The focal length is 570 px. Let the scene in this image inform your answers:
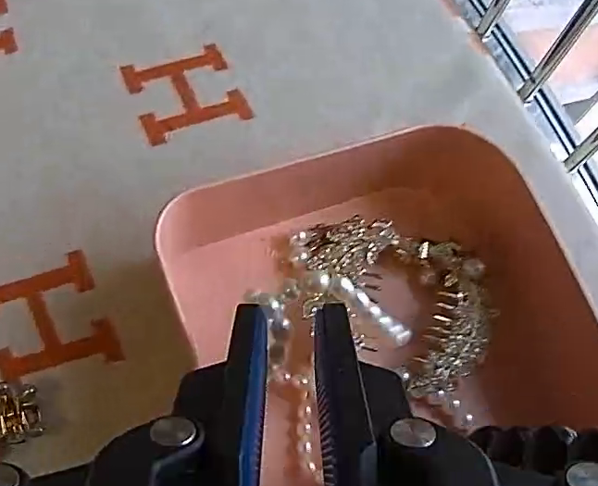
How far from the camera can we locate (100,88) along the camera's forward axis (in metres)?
0.229

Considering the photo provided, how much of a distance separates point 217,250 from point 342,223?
0.048 metres

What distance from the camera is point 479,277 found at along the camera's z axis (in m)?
0.208

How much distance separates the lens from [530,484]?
0.234 feet

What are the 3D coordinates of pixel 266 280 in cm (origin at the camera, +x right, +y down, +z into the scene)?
(-1.2, 1.4, 20.7)

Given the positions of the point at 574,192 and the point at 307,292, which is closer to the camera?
the point at 307,292

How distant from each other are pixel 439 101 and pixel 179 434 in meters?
0.218

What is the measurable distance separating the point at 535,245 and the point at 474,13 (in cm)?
68.7

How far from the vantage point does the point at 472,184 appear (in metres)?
0.211

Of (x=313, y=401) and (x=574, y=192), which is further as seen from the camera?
(x=574, y=192)

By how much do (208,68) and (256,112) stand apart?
31 mm

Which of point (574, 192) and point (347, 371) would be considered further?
point (574, 192)

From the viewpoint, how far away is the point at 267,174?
0.177m

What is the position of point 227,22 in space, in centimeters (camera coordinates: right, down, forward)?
(-3.4, -10.4, 25.4)

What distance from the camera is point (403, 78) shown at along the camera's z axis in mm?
260

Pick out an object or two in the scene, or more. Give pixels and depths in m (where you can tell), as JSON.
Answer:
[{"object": "white pearl necklace", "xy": [304, 401]}, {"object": "pink tray", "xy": [469, 155], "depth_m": 0.203}]

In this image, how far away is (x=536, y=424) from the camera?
200 mm

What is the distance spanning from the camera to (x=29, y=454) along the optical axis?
17.2 cm
